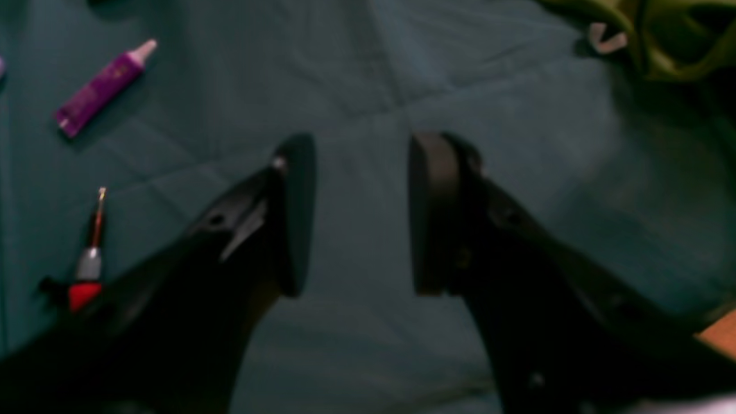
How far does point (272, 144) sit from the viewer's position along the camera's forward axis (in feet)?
0.816

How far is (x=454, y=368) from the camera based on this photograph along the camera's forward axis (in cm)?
21.1

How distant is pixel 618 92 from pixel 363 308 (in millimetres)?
210

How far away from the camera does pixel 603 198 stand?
22.1 centimetres

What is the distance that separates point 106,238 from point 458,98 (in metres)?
0.244

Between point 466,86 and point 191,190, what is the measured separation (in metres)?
0.192

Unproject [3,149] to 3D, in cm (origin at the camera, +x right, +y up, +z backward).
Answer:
(-25.8, 4.1, -26.6)

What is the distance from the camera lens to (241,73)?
26.3 cm

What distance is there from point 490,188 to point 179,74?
0.850ft

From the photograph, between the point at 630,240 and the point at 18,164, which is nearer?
the point at 630,240

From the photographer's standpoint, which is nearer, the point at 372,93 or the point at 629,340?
the point at 629,340

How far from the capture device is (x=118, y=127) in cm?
26.2

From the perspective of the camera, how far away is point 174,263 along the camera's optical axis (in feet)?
0.226

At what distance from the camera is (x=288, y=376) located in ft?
0.714

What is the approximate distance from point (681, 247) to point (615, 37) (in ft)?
0.449

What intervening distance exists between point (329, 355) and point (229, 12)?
9.86 inches

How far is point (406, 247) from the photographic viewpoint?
0.227 meters

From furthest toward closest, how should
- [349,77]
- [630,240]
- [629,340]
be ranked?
1. [349,77]
2. [630,240]
3. [629,340]

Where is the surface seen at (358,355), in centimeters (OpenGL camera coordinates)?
(-0.5, -8.4, -21.7)

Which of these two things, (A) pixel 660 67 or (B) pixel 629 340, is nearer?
(B) pixel 629 340

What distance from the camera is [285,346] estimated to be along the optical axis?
0.725ft

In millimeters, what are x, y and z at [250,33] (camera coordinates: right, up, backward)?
(-86, 126, -271)

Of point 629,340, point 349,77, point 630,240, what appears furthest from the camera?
point 349,77
